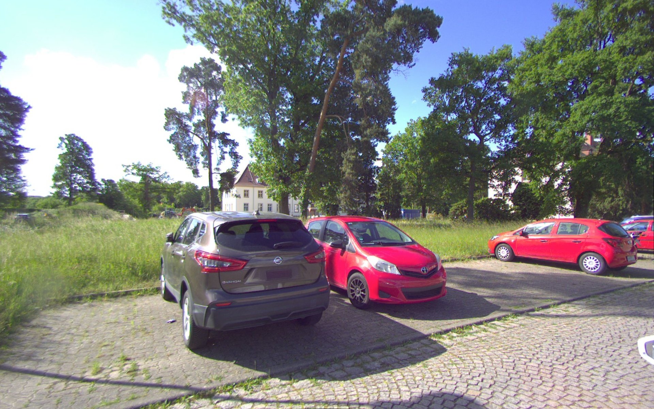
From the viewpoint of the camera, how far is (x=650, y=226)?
1413 cm

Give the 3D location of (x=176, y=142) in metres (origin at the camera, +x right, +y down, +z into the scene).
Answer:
(-20.10, -8.17, 44.05)

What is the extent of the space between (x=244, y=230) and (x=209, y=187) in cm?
4187

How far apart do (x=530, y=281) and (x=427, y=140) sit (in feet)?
88.1

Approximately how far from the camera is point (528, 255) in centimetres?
1195

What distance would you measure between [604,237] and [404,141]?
49.4m

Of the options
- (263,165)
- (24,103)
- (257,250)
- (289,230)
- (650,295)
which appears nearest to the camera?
(257,250)

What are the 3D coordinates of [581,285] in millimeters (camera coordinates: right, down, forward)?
(5520, 1642, 7348)

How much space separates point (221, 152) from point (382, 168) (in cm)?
2553

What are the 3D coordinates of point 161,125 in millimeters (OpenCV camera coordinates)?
(-21825, -10189, 43530)

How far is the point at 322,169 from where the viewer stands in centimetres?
3084

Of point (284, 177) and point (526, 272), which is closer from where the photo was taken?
point (526, 272)

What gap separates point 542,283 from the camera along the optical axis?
24.6 feet

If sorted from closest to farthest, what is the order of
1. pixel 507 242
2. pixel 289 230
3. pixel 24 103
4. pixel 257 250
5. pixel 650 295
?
pixel 257 250 < pixel 289 230 < pixel 650 295 < pixel 507 242 < pixel 24 103

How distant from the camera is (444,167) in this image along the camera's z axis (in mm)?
34289

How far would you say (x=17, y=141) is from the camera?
36.0m

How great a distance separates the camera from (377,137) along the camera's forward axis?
32.0 meters

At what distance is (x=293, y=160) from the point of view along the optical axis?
102ft

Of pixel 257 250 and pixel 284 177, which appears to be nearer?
pixel 257 250

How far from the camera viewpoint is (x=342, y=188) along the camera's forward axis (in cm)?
2676

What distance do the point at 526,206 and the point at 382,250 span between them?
5762 cm

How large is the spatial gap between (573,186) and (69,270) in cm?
3951

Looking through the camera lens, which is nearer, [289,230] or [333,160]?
[289,230]
